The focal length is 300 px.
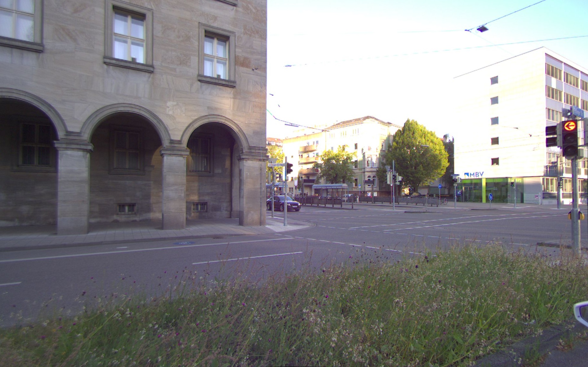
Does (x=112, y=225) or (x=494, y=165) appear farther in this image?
(x=494, y=165)

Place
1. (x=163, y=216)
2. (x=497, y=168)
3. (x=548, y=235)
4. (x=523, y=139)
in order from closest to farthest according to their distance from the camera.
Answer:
(x=548, y=235)
(x=163, y=216)
(x=523, y=139)
(x=497, y=168)

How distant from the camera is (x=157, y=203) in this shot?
1596 centimetres

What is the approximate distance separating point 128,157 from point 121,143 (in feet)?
2.43

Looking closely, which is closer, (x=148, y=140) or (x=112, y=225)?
(x=112, y=225)

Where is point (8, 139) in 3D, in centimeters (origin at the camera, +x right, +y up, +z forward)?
(-1245, 194, 1303)

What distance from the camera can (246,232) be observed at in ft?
42.5

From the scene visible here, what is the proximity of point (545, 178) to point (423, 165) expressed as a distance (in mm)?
17994

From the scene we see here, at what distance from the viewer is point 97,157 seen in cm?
1464

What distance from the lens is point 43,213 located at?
13.6 m

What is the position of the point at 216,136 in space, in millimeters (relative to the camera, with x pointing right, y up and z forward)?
(-4635, 2736, 17539)

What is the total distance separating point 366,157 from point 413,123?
39.2 ft

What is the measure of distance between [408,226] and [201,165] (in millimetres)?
11629

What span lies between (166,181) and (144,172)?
3.56 metres

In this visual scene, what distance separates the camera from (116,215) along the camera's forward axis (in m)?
15.0

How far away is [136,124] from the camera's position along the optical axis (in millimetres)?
15480

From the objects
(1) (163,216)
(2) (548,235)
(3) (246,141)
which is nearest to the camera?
(2) (548,235)

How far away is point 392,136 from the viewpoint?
195 ft

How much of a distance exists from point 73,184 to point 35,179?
3.91m

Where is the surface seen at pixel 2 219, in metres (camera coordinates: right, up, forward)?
(-12.59, -1.39, 12.91)

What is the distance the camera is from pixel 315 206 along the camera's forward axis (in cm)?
3091

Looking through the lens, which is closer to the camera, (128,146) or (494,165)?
(128,146)

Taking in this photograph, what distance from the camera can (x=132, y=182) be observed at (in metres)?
15.4
